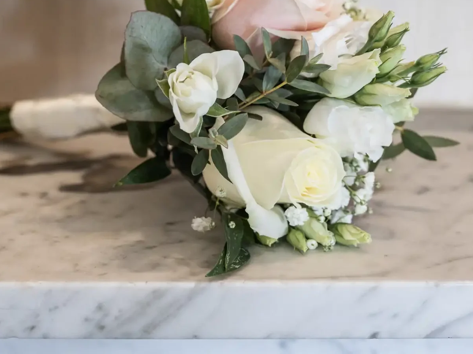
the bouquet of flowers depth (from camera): 38.6 cm
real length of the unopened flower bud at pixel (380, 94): 2.7 cm
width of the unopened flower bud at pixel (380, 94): 1.0 cm
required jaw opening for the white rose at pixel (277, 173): 5.6 cm
